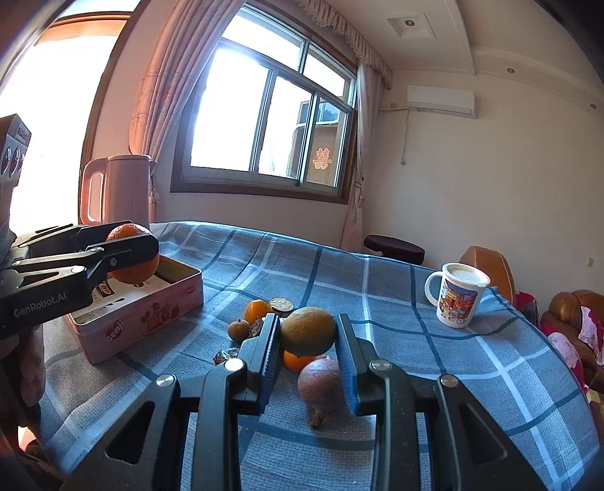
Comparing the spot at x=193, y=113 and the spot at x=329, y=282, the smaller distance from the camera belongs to the spot at x=329, y=282.
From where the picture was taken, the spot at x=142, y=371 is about 16 centimeters away.
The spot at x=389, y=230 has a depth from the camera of 246 centimeters.
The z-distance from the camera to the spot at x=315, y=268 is 46 centimeters.
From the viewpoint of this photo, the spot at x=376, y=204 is 251 centimeters away.
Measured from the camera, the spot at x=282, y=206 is 177 centimeters away.
